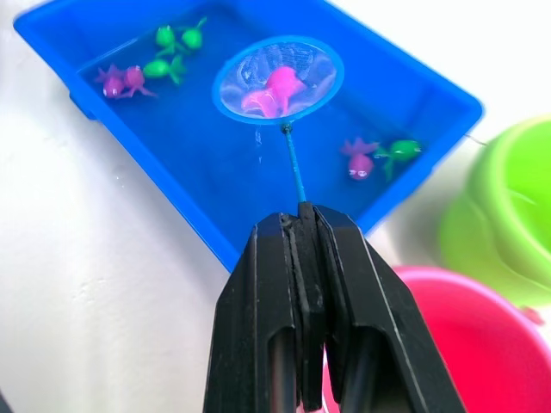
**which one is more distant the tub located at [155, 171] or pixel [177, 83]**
Pixel [177, 83], by depth.

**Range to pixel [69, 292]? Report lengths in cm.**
The depth is 24.5 centimetres.

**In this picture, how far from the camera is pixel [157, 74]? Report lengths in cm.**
Somewhere near 30.5 centimetres.

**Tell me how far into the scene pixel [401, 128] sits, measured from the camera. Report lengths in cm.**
Close to 27.1 centimetres.

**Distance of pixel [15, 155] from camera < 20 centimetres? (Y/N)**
N

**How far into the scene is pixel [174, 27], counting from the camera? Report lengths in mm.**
334 millimetres or so.

